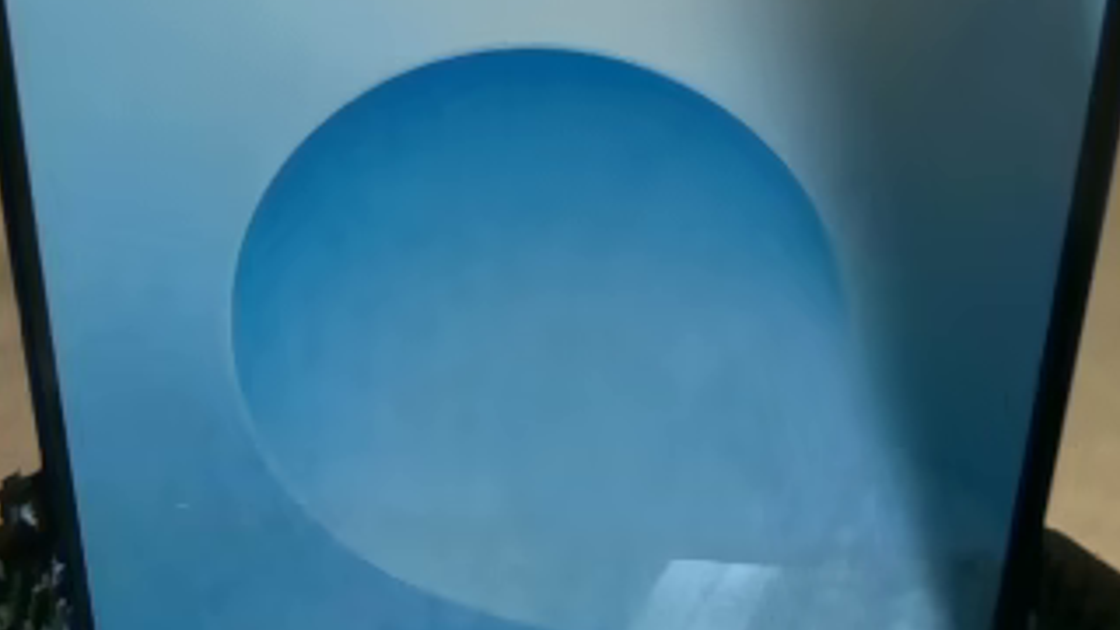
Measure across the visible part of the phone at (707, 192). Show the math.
True span ≈ 7.0 cm
Opposite edges: (5, 192), (1104, 192)
Apparent span = 1104 - 5 = 1099 px
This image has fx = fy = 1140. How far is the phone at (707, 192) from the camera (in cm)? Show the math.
Distance = focal length · true span / apparent span = 1140 · 7.0 / 1099 = 7.3 cm
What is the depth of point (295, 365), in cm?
7.6
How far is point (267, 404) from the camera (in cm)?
7.7
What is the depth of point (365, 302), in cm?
7.5
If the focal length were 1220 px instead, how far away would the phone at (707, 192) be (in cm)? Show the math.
Distance = focal length · true span / apparent span = 1220 · 7.0 / 1099 = 7.8 cm
